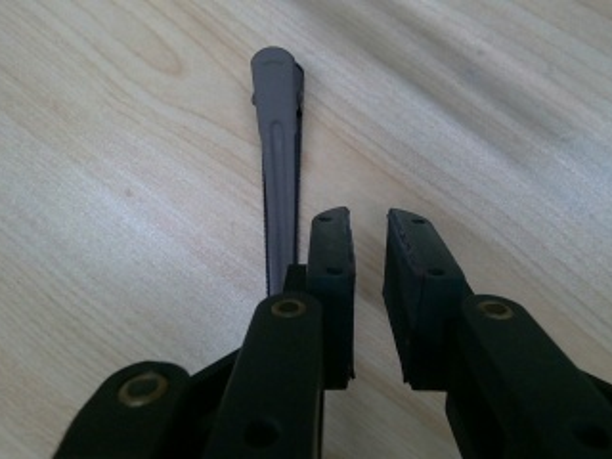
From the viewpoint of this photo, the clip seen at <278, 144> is 11.8 centimetres away.
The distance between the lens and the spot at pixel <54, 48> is 13.6 centimetres.
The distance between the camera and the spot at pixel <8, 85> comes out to 13.8 centimetres.
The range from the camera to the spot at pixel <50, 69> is 13.6 centimetres.
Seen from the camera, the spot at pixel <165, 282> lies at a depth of 13.0 centimetres.
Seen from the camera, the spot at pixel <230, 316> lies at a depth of 12.6 centimetres.
